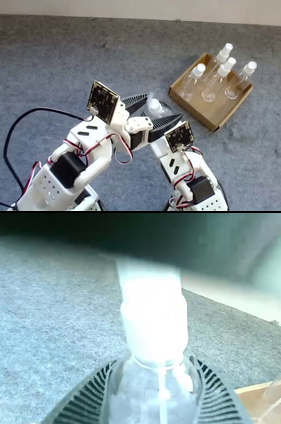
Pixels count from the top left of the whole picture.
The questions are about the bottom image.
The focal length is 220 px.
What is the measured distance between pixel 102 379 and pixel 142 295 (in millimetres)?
50

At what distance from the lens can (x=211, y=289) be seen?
1.546 ft

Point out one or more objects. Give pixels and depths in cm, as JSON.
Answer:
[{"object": "bottle", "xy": [152, 414], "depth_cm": 9.6}]

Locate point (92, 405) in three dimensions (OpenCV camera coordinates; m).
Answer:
(-0.020, 0.036, 0.091)

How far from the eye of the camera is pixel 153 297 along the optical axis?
0.245ft

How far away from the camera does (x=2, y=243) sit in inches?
23.30

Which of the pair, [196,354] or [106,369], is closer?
[106,369]

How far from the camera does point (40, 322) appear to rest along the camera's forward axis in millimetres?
353

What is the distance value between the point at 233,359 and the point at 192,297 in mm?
186

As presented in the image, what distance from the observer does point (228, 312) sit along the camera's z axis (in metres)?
0.438

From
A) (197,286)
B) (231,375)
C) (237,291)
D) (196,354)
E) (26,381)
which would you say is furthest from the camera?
(197,286)

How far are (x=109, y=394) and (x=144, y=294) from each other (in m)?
0.052

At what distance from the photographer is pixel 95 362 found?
29.7 cm

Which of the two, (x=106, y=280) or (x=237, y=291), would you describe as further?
(x=106, y=280)

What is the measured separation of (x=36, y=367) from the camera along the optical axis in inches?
11.06

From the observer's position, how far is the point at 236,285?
438 millimetres

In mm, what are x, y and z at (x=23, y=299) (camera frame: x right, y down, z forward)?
(-206, -33, 399)

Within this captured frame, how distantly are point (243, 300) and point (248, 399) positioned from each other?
25.5cm
